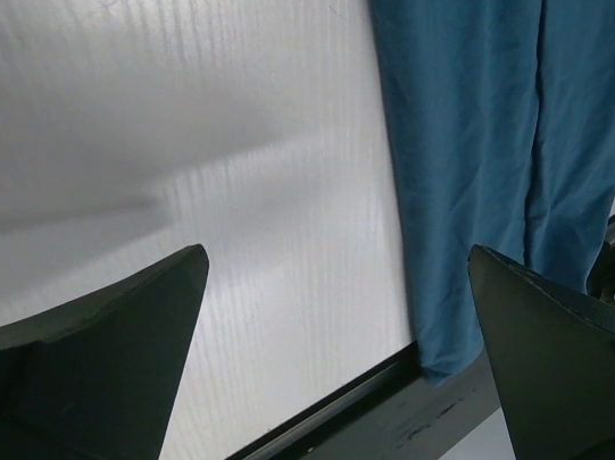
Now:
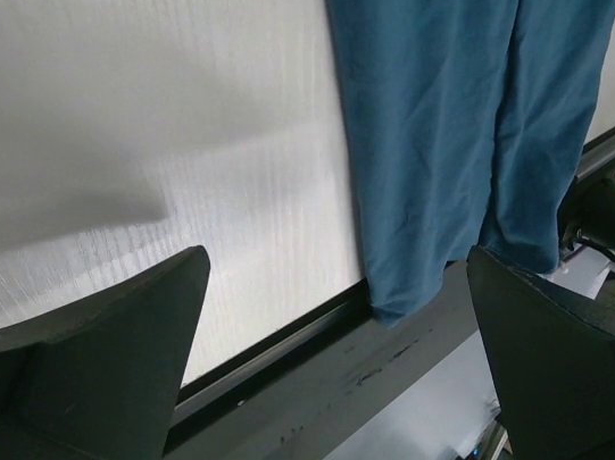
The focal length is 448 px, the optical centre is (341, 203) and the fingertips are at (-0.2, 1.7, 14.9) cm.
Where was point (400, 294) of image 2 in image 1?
[446, 355]
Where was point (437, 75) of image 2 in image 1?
[473, 178]
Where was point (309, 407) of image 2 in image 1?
[365, 458]
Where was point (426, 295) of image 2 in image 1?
[469, 357]
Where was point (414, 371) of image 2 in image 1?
[459, 429]
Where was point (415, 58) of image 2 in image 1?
[455, 168]
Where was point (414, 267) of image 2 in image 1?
[458, 332]
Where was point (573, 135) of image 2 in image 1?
[598, 212]
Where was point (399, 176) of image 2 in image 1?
[444, 257]
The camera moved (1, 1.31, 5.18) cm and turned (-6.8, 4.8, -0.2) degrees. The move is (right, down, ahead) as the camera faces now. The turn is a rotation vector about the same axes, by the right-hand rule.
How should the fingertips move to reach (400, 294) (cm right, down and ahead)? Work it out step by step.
In image 1: (446, 355)
Lens distortion: small
With the camera's turn undone = (446, 355) rotated by (6.8, -4.8, 0.2) degrees = (404, 296)
Shift in x = 404 - 400 = 4 px, too small to triangulate
Depth by eye ≈ 26.7 cm
Right of the camera = (x - centre x) × depth / focal length = (400 - 341) × 26.7 / 448 = 3.5 cm
Down from the camera = (y - centre y) × depth / focal length = (294 - 203) × 26.7 / 448 = 5.4 cm
From the fingertips = (right, down, depth) - fingertips = (3.5, 5.4, 26.7) - (-0.2, 1.7, 14.9) = (3.7, 3.7, 11.8) cm
Would closing now pinch that exact spot? no
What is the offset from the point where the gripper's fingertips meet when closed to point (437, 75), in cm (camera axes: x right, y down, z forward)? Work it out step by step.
In image 1: (473, 178)
Lens distortion: small
With the camera's turn undone = (473, 178) rotated by (6.8, -4.8, 0.2) degrees = (435, 126)
Shift in y = 126 - 75 = 51 px
Pixels from centre = 126 - 203 = -77 px
Depth = (focal length × move down - pixels from centre × move ahead) / shift = (448 × 1.31 - (-77) × 5.18) / 51 = (586.88 - (-398.86)) / 51 = 985.74 / 51 = 19.3 cm
Right of the camera = (x - centre x) × depth / focal length = (437 - 341) × 19.3 / 448 = 4.1 cm
Down from the camera = (y - centre y) × depth / focal length = (75 - 203) × 19.3 / 448 = -5.5 cm
From the fingertips = (right, down, depth) - fingertips = (4.1, -5.5, 19.3) - (-0.2, 1.7, 14.9) = (4.3, -7.2, 4.4) cm
Would closing now pinch that exact spot? no
